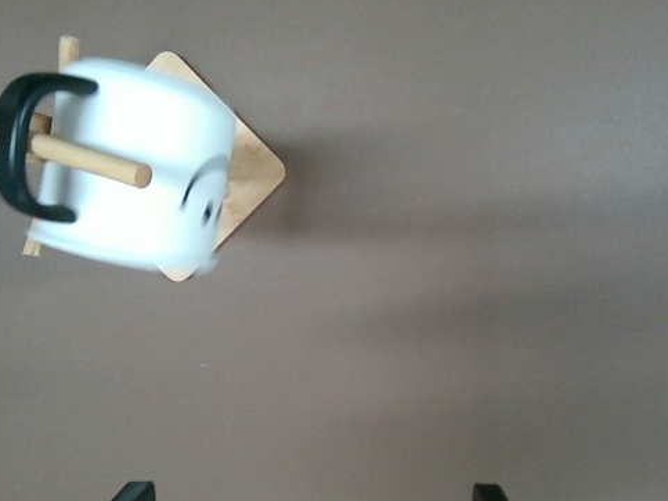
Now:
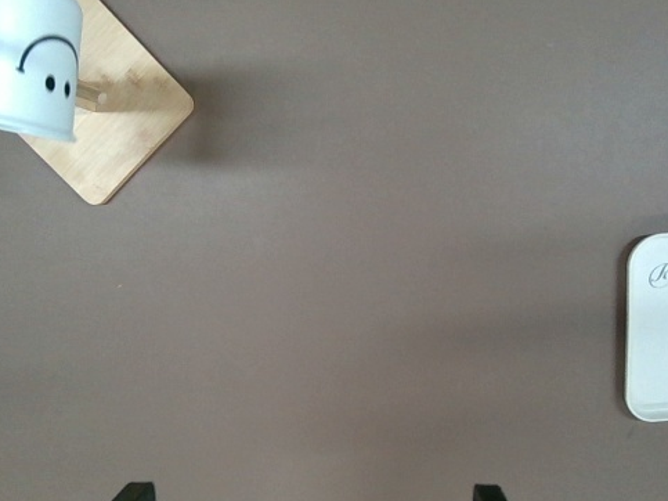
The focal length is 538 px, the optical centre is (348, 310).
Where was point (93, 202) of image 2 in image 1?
[176, 279]
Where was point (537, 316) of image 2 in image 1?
[648, 385]
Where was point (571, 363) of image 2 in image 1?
out of view
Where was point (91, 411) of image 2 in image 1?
[171, 497]
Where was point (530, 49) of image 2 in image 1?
[646, 106]
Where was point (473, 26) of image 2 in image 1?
[586, 83]
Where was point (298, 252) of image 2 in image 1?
[395, 325]
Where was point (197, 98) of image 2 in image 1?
[288, 166]
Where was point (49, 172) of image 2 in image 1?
hidden
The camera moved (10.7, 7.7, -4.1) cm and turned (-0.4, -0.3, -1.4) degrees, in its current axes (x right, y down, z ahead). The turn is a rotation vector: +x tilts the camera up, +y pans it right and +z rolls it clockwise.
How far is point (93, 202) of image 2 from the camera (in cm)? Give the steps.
Match in image 1: (176, 279)
Lens distortion: small
Corrected for the turn = (176, 279) rotated by (0.4, 0.3, 1.4) degrees = (180, 271)
Disparity in x = 180 - 93 = 87 px
Pixels from centre = 180 - 348 = -168 px
Depth = (focal length * move right - pixels from centre * move ahead) / disparity = (538 * 10.7 - (-168) * (-4.1)) / 87 = (5756.6 - 688.8) / 87 = 5067.8 / 87 = 58.3 cm
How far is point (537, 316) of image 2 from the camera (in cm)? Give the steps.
Match in image 1: (648, 385)
Lens distortion: small
Corrected for the turn = (648, 385) rotated by (0.4, 0.3, 1.4) degrees = (650, 389)
Disparity in x = 650 - 537 = 113 px
Pixels from centre = 650 - 348 = 302 px
Depth = (focal length * move right - pixels from centre * move ahead) / disparity = (538 * 10.7 - 302 * (-4.1)) / 113 = (5756.6 - (-1238.2)) / 113 = 6994.8 / 113 = 61.9 cm
